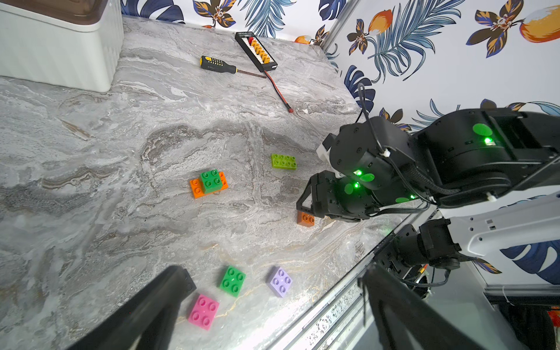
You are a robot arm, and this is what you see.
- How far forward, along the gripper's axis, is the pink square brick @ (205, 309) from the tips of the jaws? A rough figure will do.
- 10 centimeters.
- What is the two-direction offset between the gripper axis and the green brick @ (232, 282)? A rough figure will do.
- 7 centimeters to the left / 20 centimeters down.
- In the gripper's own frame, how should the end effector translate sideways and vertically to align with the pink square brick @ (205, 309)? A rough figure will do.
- 10 centimeters to the left / 21 centimeters down.
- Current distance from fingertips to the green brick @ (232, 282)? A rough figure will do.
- 25 centimeters.
